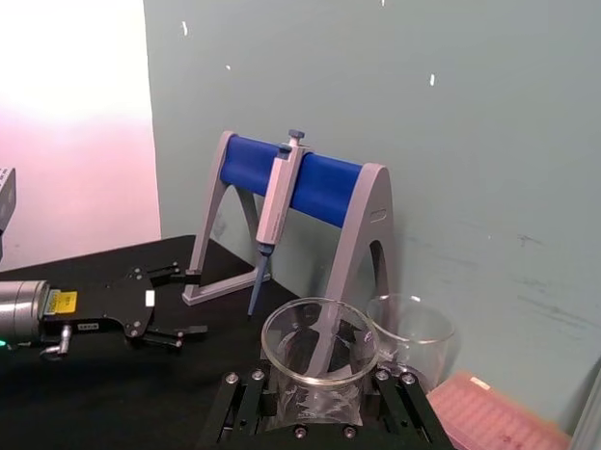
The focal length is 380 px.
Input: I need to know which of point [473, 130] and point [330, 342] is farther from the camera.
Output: Point [473, 130]
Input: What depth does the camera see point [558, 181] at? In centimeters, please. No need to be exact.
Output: 34 cm
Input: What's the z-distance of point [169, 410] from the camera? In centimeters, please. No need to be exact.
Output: 41 cm
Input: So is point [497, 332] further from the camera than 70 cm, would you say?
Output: No
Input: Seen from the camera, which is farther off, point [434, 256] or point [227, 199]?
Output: Point [227, 199]
